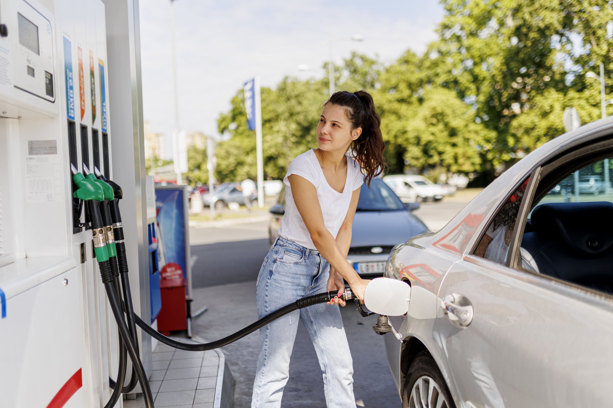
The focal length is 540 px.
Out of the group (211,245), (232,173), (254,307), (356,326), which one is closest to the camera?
(356,326)

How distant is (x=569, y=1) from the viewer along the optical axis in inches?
727

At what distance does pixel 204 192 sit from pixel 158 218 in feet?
119

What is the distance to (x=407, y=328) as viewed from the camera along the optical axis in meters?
2.45

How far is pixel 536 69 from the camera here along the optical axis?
2259 centimetres

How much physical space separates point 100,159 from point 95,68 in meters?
0.47

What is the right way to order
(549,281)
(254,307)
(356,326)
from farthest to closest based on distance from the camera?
(254,307)
(356,326)
(549,281)

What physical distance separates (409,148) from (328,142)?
3915 centimetres

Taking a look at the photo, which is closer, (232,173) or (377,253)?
(377,253)

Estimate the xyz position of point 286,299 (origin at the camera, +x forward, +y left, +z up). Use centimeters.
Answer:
(256, 10, -45)

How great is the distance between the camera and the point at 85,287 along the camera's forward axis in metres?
2.49

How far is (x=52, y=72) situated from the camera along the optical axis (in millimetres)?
2170

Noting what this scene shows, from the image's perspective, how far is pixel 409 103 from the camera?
44.6 meters

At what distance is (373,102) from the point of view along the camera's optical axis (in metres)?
2.67

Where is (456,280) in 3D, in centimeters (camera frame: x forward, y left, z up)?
(205, -57, -29)

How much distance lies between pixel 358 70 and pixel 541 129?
30.7 m

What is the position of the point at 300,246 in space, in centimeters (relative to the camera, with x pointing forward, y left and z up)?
(256, 3, -20)

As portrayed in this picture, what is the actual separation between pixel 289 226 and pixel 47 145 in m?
1.10

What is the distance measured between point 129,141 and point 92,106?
31.2 inches

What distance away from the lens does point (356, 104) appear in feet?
8.48

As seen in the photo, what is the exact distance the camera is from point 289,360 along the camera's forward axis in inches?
102

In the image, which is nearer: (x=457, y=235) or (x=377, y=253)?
(x=457, y=235)

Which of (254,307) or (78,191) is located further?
(254,307)
